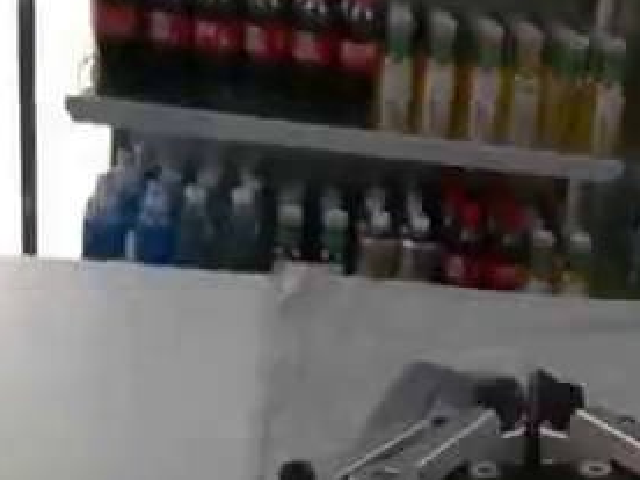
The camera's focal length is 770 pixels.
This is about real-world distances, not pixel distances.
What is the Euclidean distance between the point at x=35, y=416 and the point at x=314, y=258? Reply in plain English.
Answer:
Taking depth into account, the point at x=35, y=416 and the point at x=314, y=258 are 0.98 m apart.
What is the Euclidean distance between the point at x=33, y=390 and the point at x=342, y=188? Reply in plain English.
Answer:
Taking depth into account, the point at x=33, y=390 and the point at x=342, y=188 are 1.07 m apart.
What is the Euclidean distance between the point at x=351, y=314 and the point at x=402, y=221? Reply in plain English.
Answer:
Taking depth into account, the point at x=351, y=314 and the point at x=402, y=221 are 0.86 m apart.
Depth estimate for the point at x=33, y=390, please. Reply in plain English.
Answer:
The depth of the point at x=33, y=390 is 0.39 m.
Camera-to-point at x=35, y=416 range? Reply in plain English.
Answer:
Seen from the camera, the point at x=35, y=416 lies at a depth of 0.37 m.
